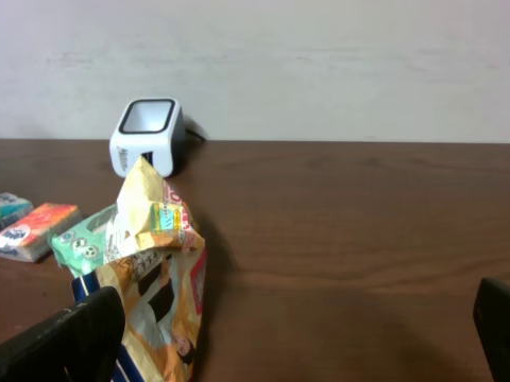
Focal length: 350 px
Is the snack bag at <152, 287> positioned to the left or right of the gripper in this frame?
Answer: left
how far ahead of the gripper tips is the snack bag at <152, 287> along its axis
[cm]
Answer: 10.5
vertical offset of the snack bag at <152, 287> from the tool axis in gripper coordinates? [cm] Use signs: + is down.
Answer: 8.0
